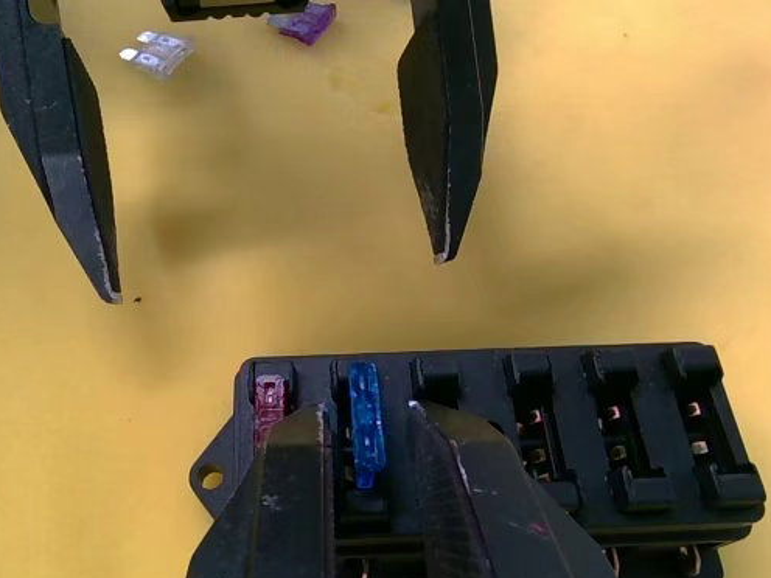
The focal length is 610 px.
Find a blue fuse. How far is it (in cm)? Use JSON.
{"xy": [361, 418], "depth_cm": 10.5}
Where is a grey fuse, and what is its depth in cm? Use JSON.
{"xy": [157, 53], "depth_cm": 18.8}
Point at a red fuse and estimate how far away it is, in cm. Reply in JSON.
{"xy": [272, 395], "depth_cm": 11.3}
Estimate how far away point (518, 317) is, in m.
0.147
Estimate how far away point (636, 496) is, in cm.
9.9
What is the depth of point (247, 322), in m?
0.147
